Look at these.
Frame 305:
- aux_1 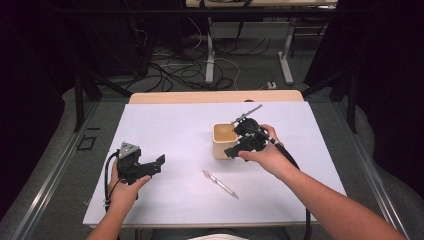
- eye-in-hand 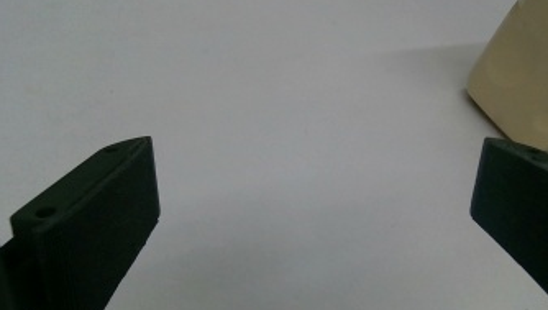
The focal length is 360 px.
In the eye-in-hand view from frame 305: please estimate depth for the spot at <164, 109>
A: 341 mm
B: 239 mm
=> B
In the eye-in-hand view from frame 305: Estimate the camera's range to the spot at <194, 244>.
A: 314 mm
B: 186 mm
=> B
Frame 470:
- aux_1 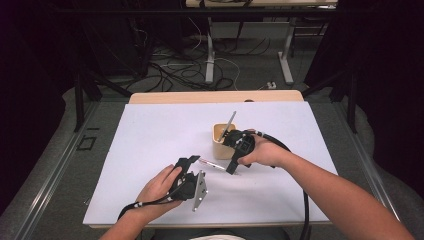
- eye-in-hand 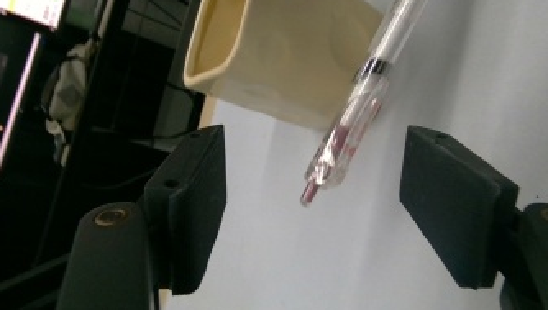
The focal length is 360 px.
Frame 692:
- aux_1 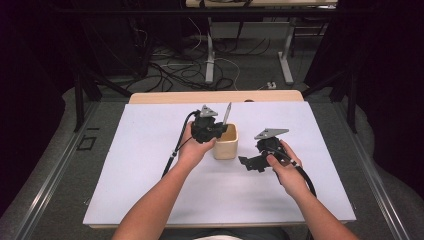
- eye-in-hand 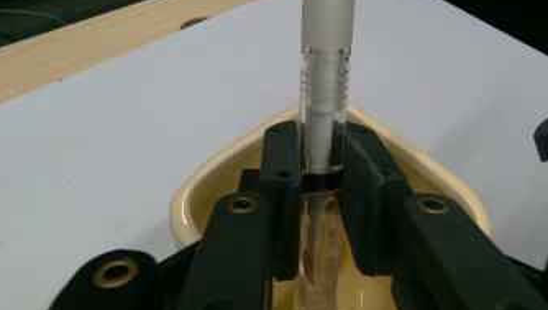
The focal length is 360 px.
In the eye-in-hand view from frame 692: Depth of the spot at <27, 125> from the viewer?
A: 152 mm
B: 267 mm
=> B
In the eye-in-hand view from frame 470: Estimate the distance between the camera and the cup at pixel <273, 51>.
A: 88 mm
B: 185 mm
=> B
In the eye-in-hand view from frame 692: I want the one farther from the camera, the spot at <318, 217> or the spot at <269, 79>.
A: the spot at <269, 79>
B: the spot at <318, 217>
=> A
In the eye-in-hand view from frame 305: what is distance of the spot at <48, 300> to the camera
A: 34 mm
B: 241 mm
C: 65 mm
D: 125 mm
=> C
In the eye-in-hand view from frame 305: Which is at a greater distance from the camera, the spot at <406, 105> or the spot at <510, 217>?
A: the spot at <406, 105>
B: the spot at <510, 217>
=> A
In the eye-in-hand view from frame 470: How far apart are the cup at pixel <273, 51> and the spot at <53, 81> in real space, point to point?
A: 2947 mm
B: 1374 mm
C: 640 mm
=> B
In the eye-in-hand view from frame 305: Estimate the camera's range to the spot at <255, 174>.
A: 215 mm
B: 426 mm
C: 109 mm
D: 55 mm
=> A
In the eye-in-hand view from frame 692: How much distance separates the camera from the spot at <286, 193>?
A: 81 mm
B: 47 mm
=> A
